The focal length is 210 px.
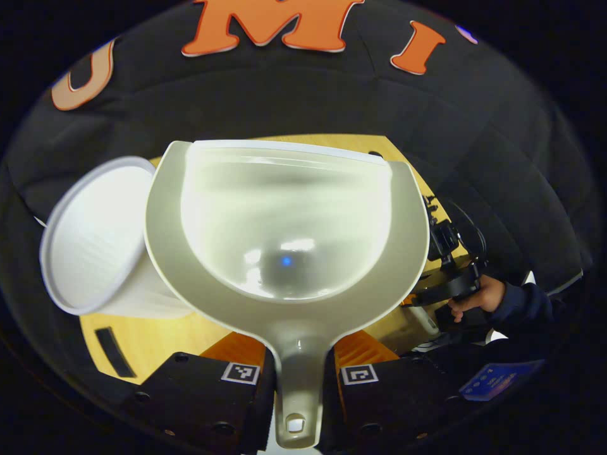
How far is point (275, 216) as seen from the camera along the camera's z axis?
16.0 centimetres

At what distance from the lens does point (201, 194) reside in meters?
0.15

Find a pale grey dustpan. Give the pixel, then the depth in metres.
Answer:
(287, 234), 0.159 metres

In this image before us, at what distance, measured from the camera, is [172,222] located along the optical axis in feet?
0.42

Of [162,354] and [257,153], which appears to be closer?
[257,153]

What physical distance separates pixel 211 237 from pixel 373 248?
13.2 centimetres

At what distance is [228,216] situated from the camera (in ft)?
0.50

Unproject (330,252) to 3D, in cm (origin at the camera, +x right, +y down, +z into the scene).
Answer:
(2.2, 2.3, 15.9)

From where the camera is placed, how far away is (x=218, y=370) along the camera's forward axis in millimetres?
58

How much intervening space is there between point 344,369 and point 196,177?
0.594 feet

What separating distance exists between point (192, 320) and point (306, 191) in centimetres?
35.5

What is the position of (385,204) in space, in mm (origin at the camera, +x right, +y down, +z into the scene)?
(75, -24, 172)

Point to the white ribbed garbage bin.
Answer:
[94, 237]

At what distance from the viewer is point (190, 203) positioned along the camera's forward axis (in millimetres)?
145

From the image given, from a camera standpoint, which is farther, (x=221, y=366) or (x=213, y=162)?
(x=213, y=162)

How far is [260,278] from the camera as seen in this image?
0.14 metres

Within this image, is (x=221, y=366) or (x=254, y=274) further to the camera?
(x=254, y=274)

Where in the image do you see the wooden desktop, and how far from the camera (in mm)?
(157,337), 273 mm

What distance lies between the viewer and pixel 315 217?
0.17 metres

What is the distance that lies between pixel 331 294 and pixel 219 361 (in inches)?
3.89
